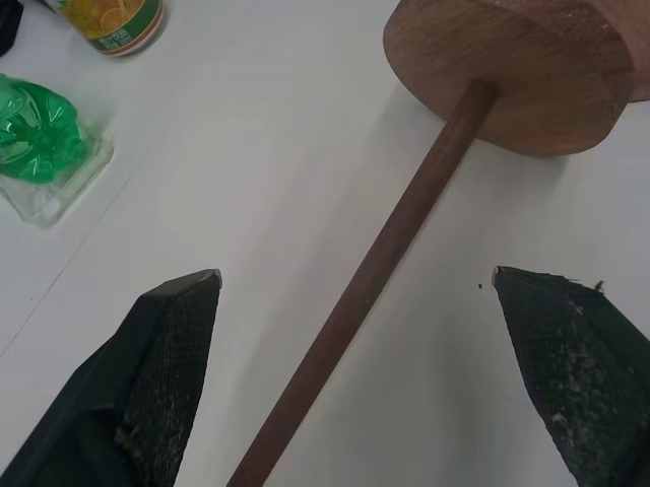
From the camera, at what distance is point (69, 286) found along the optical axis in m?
0.26

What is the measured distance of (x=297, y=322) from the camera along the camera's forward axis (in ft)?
0.62

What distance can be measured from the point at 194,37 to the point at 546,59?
267 mm

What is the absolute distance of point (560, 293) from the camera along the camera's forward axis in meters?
0.07

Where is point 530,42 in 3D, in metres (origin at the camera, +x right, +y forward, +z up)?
(0.059, 0.114, 0.059)

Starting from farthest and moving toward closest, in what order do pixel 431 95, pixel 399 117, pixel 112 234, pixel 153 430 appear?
pixel 112 234 → pixel 399 117 → pixel 431 95 → pixel 153 430

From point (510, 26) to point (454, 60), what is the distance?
0.03 meters

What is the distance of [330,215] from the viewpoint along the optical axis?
20.3 cm

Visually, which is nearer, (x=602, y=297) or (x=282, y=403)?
(x=602, y=297)

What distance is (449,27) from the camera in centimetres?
12.8

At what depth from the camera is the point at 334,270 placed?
191 millimetres

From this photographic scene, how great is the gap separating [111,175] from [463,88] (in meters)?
0.24

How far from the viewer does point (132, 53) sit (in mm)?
321

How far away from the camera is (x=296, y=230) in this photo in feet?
0.68

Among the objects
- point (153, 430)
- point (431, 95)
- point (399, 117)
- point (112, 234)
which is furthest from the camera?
point (112, 234)

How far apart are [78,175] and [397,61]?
245 mm

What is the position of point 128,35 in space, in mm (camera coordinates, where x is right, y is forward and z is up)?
(-149, 301, 160)

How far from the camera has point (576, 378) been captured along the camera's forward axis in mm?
70

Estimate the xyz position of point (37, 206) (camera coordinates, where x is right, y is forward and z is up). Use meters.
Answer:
(-0.209, 0.287, 0.028)

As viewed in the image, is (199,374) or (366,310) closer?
(199,374)

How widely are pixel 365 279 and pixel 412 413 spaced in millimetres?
61

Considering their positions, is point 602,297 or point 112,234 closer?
point 602,297

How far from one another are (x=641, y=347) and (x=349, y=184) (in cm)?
15.5
